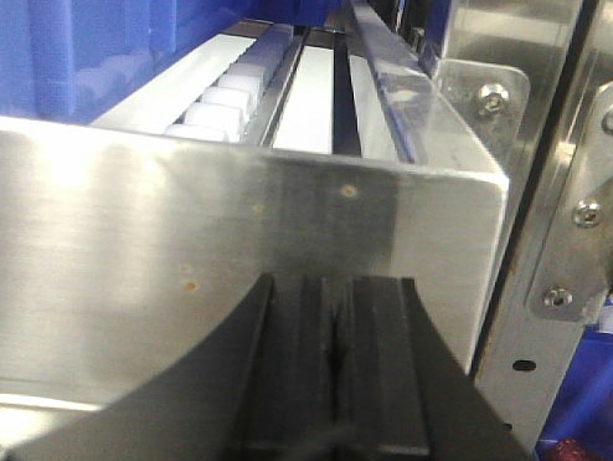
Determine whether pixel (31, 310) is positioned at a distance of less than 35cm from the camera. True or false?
True.
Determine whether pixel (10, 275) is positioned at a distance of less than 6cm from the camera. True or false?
False.
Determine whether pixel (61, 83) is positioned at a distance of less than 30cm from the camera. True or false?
True.
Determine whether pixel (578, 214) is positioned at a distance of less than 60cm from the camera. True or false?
True.
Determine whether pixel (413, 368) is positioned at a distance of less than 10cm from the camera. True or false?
True.
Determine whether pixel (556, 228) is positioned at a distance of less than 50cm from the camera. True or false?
True.
